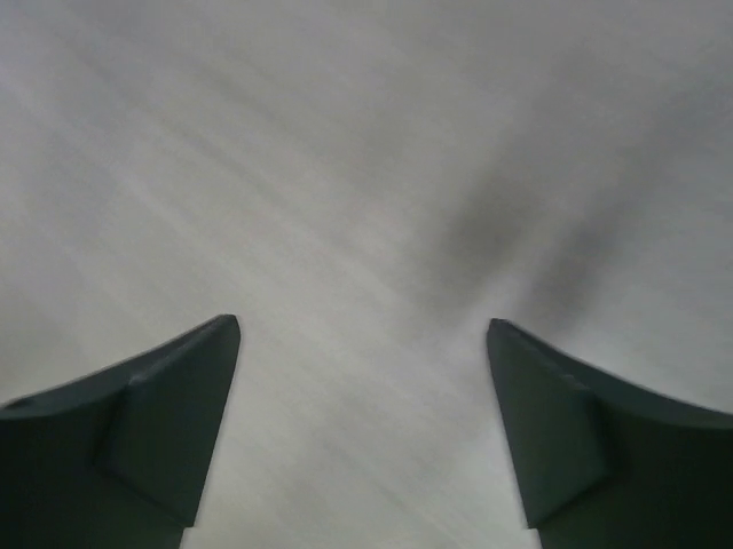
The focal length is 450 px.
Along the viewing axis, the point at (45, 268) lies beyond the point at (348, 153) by 13cm.
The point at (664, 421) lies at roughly 6cm from the camera.
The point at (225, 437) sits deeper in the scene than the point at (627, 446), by 25cm.
